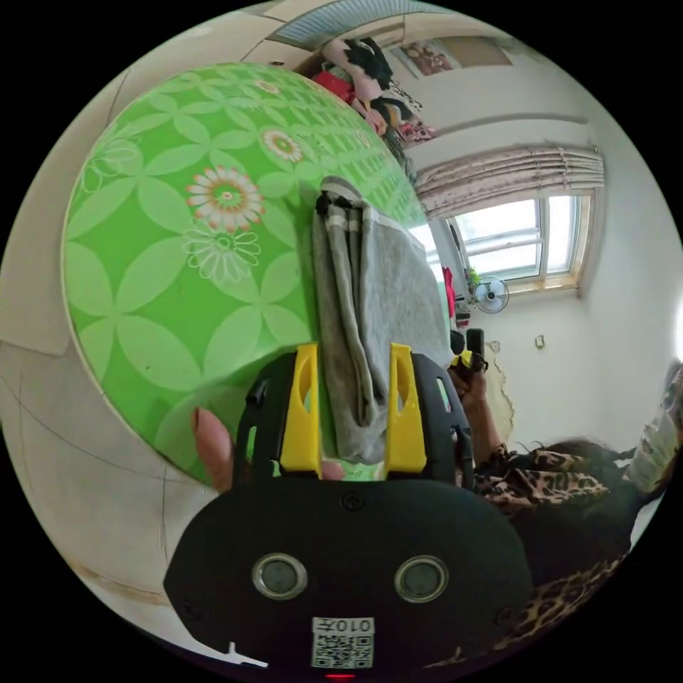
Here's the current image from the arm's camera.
Input: How much farther into the scene does pixel column 483, row 241 lie than pixel column 326, row 382?
Output: Estimated 2378 mm.
Input: Say the depth of pixel column 515, row 343.
Output: About 2755 mm from the camera.
Input: Estimate how far from the lens pixel column 367, row 397 is.
Output: About 222 mm from the camera.
Input: Need depth of pixel column 189, row 408 from the camera.
Output: Roughly 122 mm.
